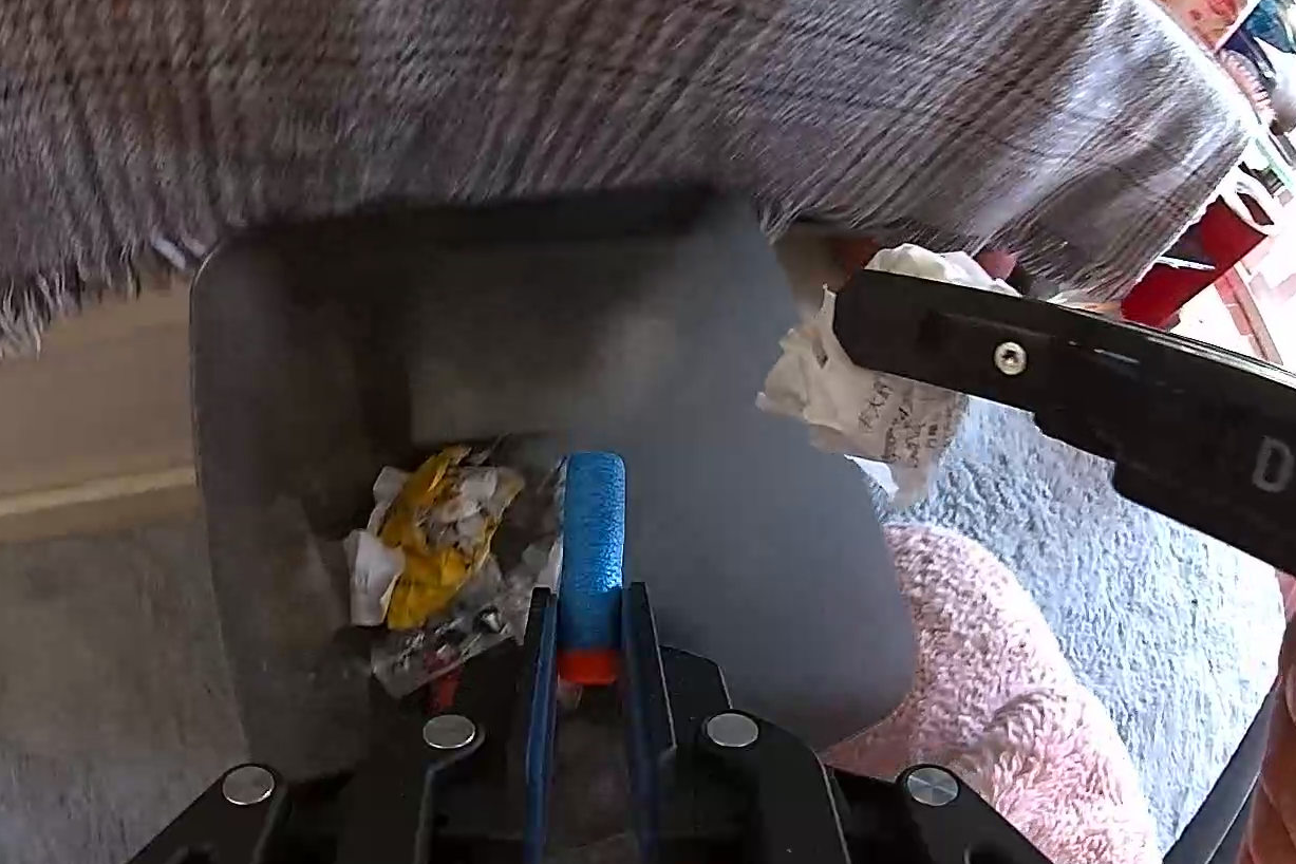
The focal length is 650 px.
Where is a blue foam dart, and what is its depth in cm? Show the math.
Position in the image: (593, 508)
Opposite edges: (587, 683), (596, 453)
Apparent size = sqrt((596 - 587)^2 + (683 - 453)^2) = 230 px
Actual size: about 4.2 cm
Distance = focal length * actual size / apparent size = 650 * 4.2 / 230 = 11.9 cm
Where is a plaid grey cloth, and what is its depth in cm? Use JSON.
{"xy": [153, 7], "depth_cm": 8.6}
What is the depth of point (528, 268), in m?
0.202
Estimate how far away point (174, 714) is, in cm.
30.1
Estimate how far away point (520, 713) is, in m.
0.083
